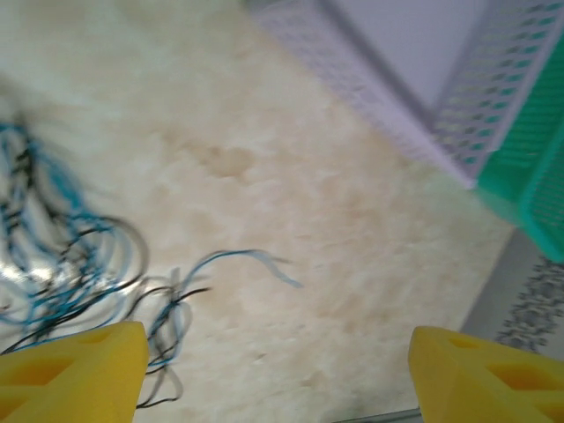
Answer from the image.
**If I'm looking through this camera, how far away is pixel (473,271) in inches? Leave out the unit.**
23.3

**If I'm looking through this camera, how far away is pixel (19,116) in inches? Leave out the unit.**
7.4

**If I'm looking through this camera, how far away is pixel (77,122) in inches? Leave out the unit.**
8.0

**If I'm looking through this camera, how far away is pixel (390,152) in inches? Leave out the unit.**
14.5

